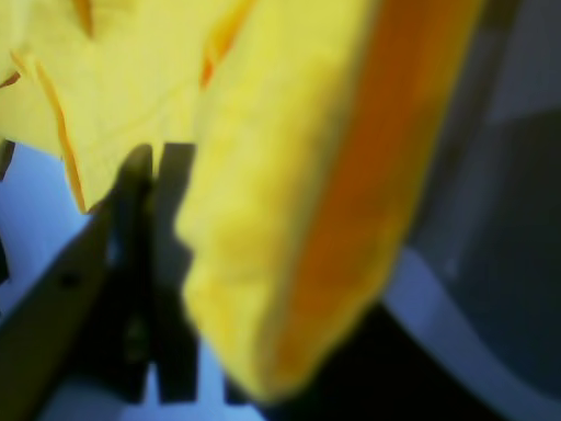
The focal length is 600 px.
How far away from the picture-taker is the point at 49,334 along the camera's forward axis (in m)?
0.071

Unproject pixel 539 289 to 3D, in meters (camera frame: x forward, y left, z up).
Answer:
(0.098, -0.039, -0.012)

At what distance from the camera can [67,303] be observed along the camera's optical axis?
76mm

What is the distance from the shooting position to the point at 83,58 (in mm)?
230

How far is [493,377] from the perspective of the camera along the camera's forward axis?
0.362ft

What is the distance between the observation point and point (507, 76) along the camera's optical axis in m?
0.089

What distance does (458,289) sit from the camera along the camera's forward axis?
11.1cm

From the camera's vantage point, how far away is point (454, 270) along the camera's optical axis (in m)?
0.110

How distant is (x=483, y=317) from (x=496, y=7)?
0.052 m

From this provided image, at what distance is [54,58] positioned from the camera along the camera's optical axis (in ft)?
0.847

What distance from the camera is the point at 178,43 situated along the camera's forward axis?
16.1 cm

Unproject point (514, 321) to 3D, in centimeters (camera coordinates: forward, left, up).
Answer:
(10.3, -3.8, -1.8)

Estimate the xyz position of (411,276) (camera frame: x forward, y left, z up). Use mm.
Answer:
(119, -24, -13)
